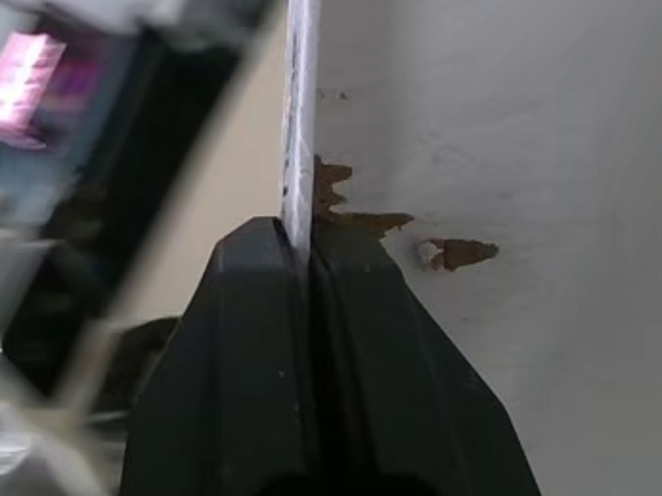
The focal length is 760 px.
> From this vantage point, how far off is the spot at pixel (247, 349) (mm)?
The spot at pixel (247, 349) sits about 68 millimetres away.
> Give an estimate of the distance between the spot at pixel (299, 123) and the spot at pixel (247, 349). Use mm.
roughly 33 millimetres
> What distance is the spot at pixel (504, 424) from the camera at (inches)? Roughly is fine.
3 inches from the camera.
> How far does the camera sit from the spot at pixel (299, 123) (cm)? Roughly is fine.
Somewhere near 9 centimetres.
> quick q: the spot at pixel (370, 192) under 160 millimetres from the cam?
Yes.
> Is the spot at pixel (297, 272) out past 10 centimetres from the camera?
No.
